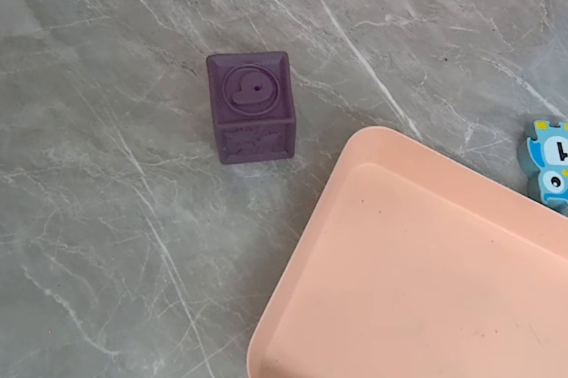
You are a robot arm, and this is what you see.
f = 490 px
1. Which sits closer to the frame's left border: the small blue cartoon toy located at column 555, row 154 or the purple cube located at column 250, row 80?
the purple cube
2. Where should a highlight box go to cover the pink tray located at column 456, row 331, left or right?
right
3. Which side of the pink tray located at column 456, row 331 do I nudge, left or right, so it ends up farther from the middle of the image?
left
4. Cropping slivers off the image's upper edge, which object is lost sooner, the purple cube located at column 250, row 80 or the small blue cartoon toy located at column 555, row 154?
the purple cube
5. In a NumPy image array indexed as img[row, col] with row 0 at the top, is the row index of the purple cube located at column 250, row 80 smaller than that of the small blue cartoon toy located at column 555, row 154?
yes
